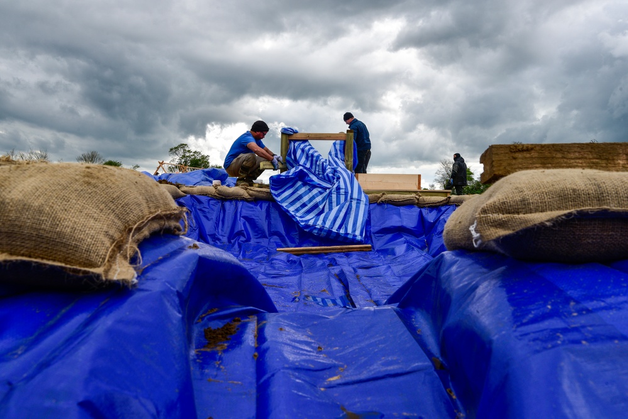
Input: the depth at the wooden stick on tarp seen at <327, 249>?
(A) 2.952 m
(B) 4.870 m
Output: B
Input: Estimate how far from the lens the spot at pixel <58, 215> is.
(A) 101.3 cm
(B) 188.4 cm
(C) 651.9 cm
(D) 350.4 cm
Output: B
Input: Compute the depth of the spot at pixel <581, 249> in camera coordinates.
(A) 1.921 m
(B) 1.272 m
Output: A
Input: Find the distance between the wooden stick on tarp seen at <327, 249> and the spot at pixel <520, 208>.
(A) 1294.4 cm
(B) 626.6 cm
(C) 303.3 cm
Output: C
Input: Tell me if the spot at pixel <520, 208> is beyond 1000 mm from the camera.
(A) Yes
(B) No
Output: A
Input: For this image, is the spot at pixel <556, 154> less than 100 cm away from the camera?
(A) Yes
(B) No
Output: B
